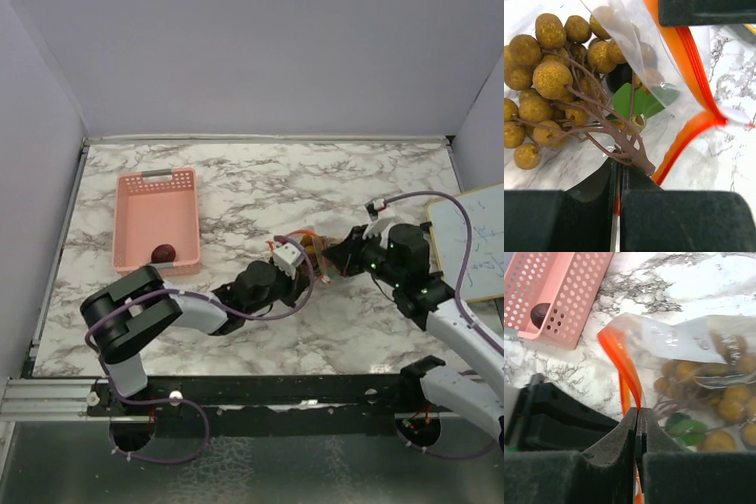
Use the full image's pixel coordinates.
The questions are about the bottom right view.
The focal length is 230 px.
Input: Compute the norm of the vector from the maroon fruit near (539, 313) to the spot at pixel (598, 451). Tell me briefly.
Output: roughly 435 mm
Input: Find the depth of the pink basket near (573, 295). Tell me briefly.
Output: It's roughly 415 mm from the lens.
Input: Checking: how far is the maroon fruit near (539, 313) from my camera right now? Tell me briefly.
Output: 454 mm or so.
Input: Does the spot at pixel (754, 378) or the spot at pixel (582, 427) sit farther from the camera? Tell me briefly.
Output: The spot at pixel (754, 378), I'd say.
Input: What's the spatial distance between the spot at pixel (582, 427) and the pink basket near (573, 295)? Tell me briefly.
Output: Straight line: 288 mm.
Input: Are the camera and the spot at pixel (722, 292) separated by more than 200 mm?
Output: Yes.
